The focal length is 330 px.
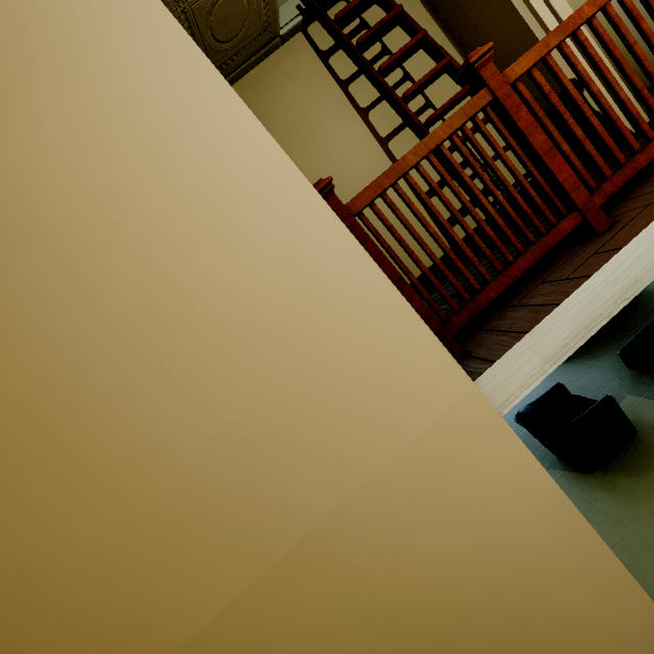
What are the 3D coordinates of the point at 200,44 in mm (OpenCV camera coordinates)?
(-997, -2231, 2582)

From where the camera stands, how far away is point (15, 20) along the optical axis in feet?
3.77

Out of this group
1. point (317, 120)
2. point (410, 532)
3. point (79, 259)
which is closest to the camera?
point (79, 259)

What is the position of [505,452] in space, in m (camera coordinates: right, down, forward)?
(0.75, 0.52, 1.37)

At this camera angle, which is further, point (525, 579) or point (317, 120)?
point (317, 120)

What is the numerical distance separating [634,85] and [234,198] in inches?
83.3

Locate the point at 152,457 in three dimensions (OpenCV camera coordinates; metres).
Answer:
(-0.66, 0.49, 1.24)

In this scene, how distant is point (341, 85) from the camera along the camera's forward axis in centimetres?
329

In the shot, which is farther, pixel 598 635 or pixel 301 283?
pixel 598 635

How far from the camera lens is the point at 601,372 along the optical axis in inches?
199

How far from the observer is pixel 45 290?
119 centimetres

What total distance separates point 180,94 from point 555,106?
69.3 inches

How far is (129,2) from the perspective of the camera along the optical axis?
3.88 ft

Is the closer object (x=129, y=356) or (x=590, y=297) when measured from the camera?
(x=129, y=356)

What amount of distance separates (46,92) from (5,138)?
8.6 inches

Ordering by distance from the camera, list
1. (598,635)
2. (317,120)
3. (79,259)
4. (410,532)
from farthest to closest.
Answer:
1. (317,120)
2. (598,635)
3. (410,532)
4. (79,259)

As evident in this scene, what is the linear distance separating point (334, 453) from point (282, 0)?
158 inches

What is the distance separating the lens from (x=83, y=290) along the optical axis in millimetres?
1199

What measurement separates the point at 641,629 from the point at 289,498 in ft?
5.54

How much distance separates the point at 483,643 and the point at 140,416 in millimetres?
1703

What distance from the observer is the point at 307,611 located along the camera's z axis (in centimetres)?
131

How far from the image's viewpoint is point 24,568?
1212mm

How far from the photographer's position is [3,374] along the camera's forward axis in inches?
46.6
